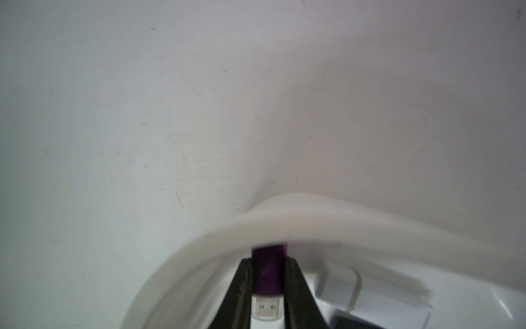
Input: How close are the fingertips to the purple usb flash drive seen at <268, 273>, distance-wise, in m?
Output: 0.011
